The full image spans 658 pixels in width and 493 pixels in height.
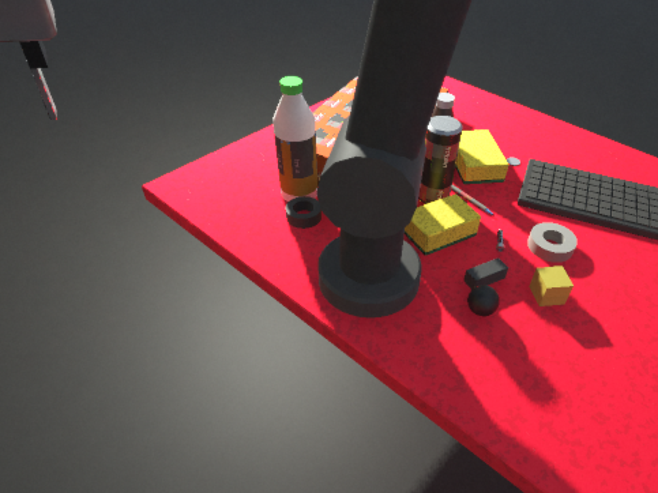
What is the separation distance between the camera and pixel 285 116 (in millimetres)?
702

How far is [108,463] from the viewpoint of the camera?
44.32 inches

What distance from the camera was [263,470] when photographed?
3.602 ft

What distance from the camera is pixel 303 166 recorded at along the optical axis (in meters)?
0.75

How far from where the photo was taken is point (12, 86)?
2468 millimetres

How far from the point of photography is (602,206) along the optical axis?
75.1 centimetres

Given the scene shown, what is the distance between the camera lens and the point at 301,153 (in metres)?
0.73

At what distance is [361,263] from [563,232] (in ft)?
1.08

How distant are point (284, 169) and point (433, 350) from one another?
0.35 metres

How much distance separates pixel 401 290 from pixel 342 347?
102 mm

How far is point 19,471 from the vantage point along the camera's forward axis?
1.12 metres

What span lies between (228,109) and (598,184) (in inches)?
71.98

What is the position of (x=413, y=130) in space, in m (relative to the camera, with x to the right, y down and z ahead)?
(0.081, -0.111, 0.471)

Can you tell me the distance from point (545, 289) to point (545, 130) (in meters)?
0.48

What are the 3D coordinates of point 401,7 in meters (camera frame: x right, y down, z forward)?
(0.058, -0.189, 0.394)

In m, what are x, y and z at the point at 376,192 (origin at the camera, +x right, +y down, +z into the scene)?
(0.049, -0.054, 0.498)

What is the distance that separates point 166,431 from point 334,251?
2.528 ft

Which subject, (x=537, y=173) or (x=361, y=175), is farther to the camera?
(x=537, y=173)

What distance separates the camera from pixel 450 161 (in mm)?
725
